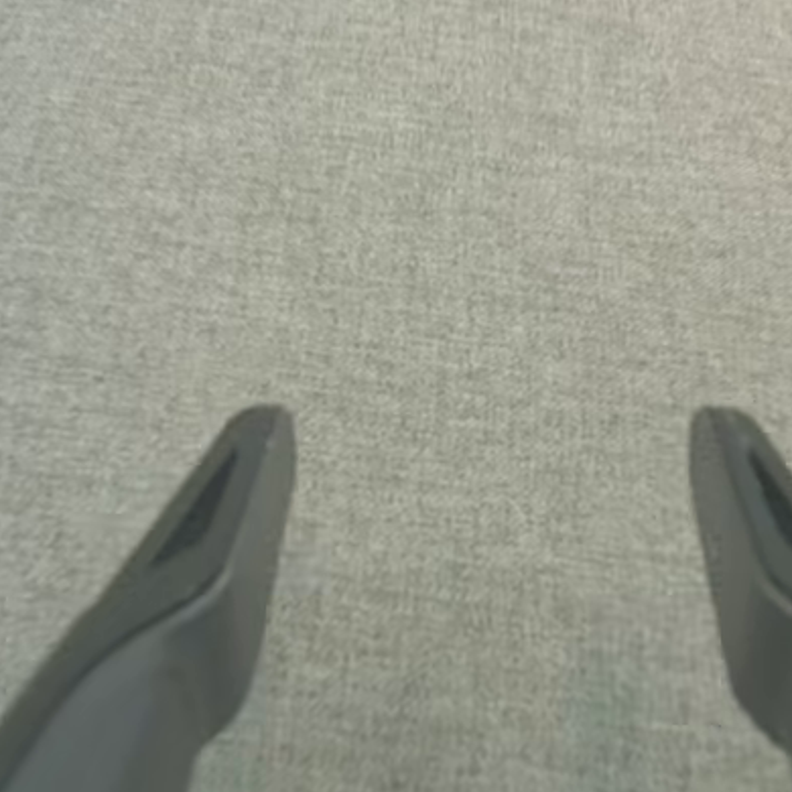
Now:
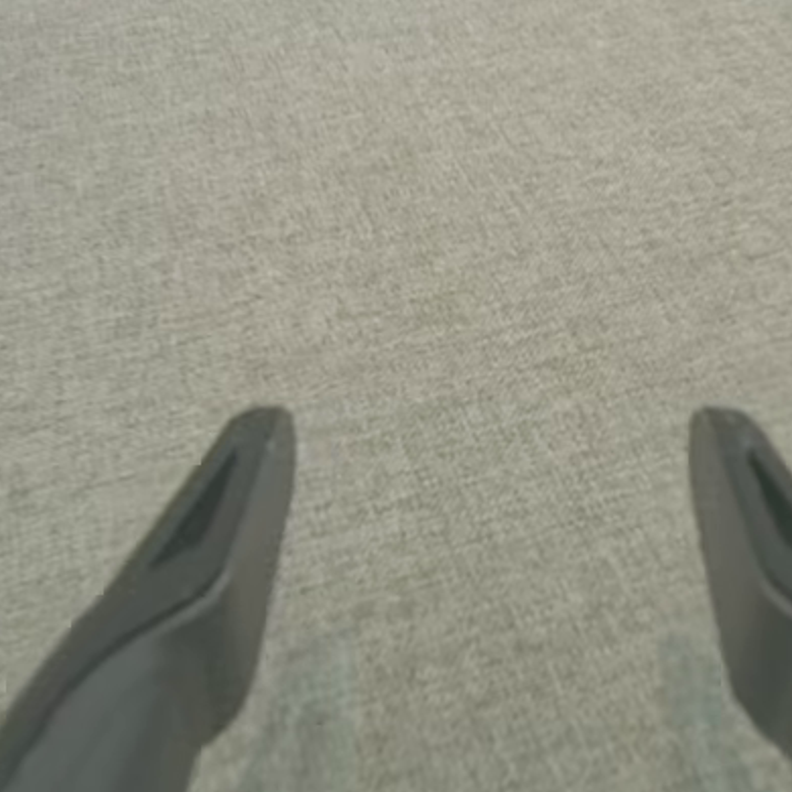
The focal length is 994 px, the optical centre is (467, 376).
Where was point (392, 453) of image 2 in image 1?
out of view
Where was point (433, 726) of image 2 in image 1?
out of view
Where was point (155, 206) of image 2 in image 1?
out of view
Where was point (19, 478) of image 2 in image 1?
out of view
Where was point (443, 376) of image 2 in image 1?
out of view
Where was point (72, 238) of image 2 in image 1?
out of view
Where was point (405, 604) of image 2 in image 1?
out of view
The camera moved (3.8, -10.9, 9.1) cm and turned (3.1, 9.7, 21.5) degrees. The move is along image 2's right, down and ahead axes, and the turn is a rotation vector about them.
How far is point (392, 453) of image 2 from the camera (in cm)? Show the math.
In image 1: out of view, so can't triangulate
Estimated depth: about 14.8 cm
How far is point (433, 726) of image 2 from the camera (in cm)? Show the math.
In image 1: out of view, so can't triangulate
Estimated depth: about 12.1 cm
